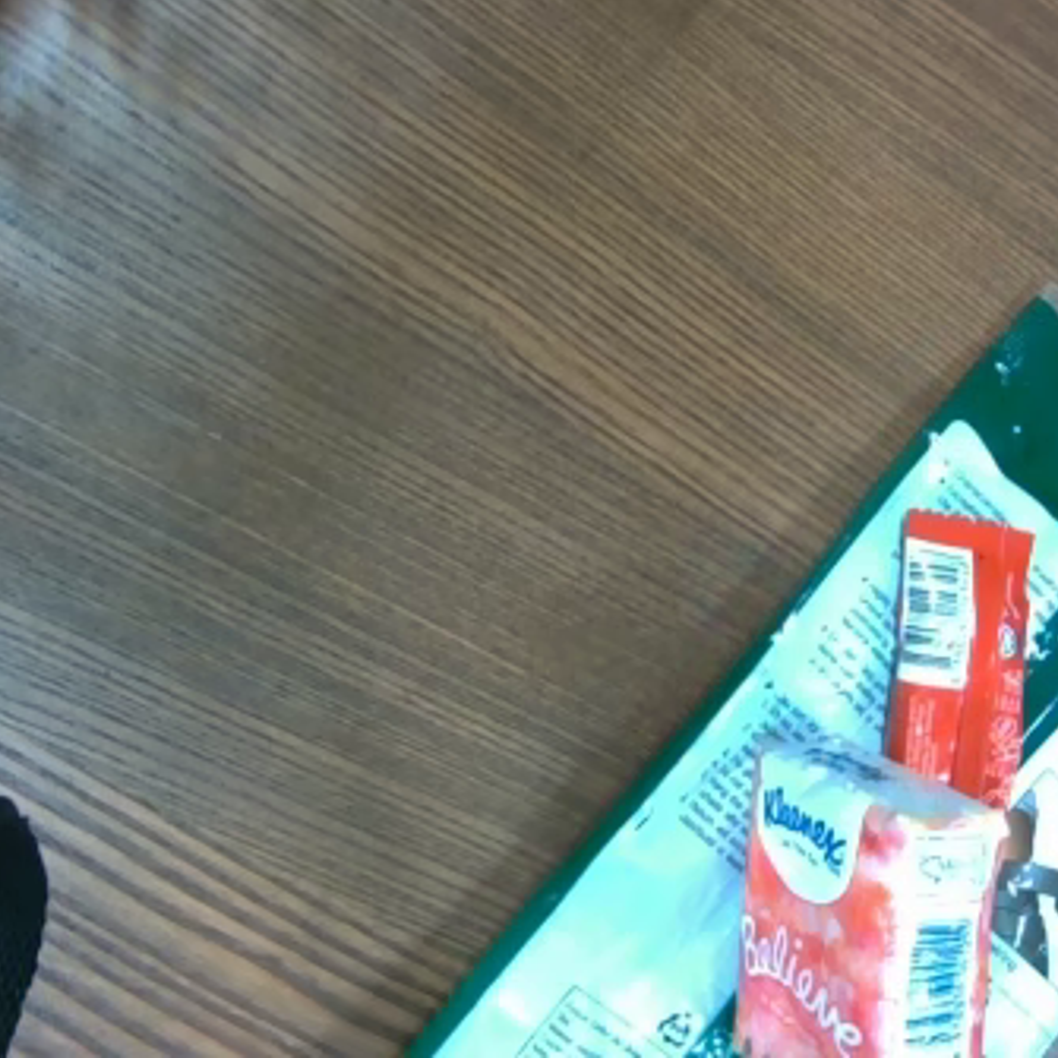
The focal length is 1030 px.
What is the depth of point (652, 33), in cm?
23.7
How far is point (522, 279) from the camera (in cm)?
23.2
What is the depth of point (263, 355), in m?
0.220
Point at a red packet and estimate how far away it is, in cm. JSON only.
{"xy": [964, 611], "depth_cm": 23.0}
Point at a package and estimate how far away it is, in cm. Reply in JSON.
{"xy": [873, 841], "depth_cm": 18.9}
